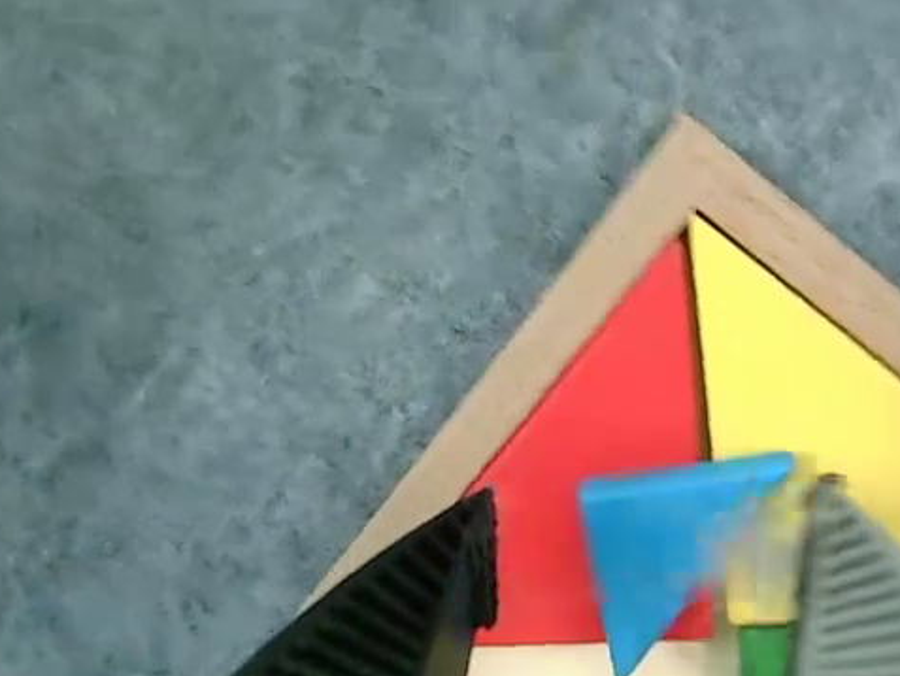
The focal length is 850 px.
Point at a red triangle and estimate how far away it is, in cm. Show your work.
Position in the image: (623, 410)
Opposite edges: (493, 643), (690, 289)
Apparent size = sqrt((690 - 493)**2 + (643 - 289)**2) = 405 px
Physical size ~ 7.1 cm
Distance from the camera = focal length * physical size / apparent size = 850 * 7.1 / 405 = 14.9 cm
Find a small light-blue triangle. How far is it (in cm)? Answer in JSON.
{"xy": [655, 523], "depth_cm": 13.7}
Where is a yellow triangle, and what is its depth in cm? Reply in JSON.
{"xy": [791, 382], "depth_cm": 13.3}
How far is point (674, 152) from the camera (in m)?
0.129
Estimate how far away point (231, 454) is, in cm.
16.2
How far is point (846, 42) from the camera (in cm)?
12.9
